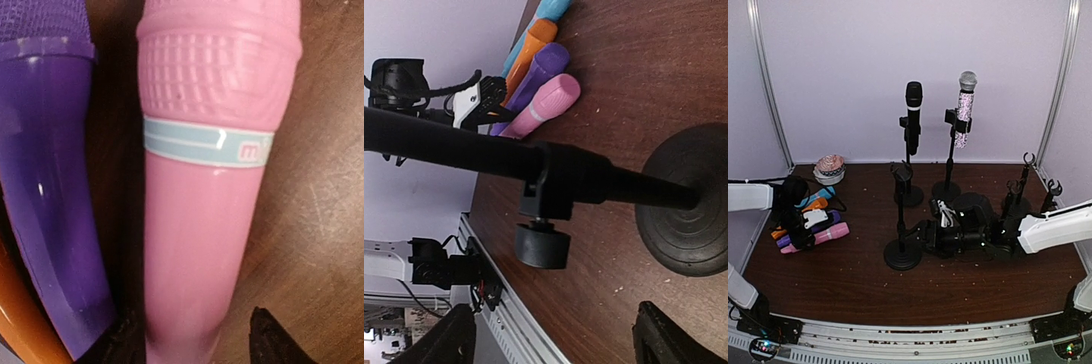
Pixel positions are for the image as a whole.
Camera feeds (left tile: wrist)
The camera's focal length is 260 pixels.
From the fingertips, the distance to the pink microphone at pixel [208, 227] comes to 5.2 centimetres.
